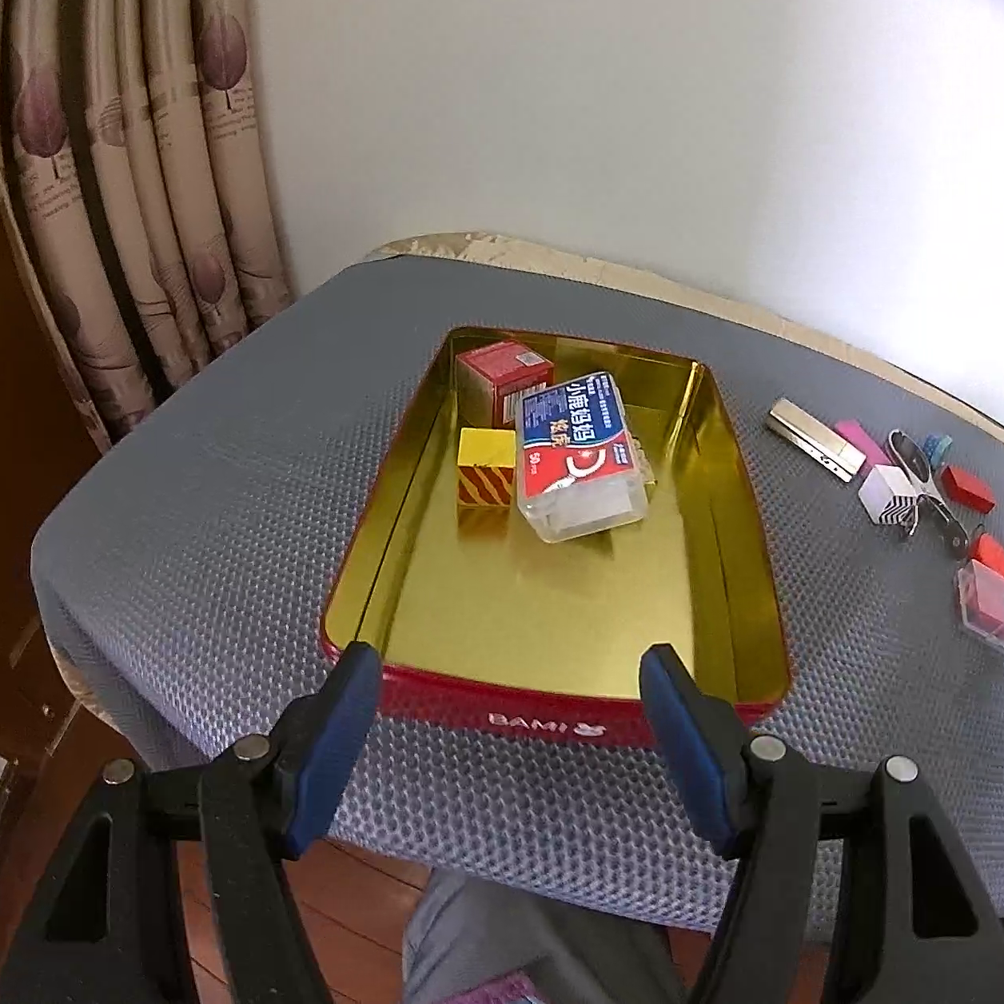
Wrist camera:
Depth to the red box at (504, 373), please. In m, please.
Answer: 0.292 m
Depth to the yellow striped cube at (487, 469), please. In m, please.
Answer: 0.264 m
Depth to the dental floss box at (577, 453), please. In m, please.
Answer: 0.251 m
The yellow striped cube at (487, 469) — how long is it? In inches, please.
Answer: 1.8 in
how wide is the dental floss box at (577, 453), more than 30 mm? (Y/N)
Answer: Y
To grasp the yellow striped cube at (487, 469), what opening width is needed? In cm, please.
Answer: 3.1 cm
